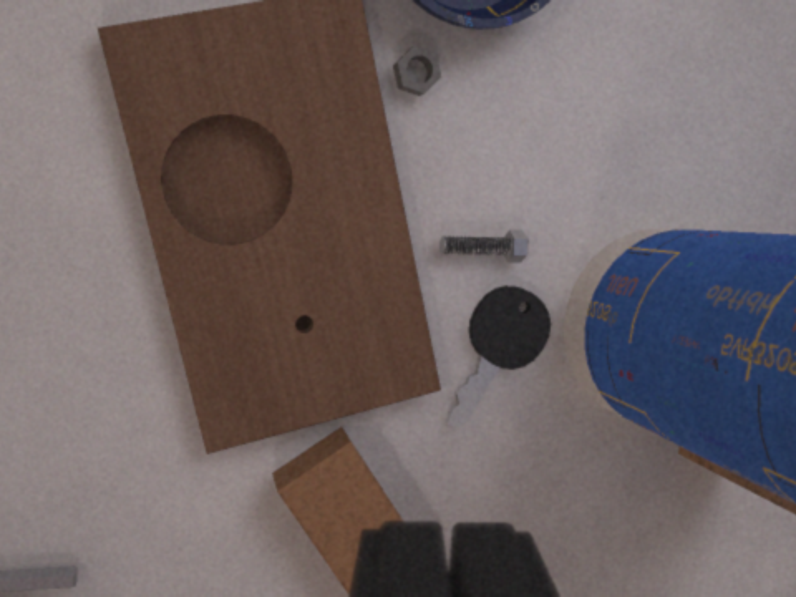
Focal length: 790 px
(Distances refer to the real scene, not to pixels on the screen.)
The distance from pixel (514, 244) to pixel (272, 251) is 3.1 in.
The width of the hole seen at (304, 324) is 0.2 in.
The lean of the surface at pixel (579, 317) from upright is 0°.
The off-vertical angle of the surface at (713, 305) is 0°.
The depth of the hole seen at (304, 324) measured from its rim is 0.3 in.
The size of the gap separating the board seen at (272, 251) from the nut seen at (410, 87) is 0.3 in.
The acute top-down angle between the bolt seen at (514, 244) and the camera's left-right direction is 2°.
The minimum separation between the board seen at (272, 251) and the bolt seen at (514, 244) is 0.4 in.
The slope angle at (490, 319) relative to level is 0°.
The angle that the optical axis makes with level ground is 74°.
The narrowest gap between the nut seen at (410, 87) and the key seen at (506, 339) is 2.7 in.
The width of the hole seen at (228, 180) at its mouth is 1.5 in.
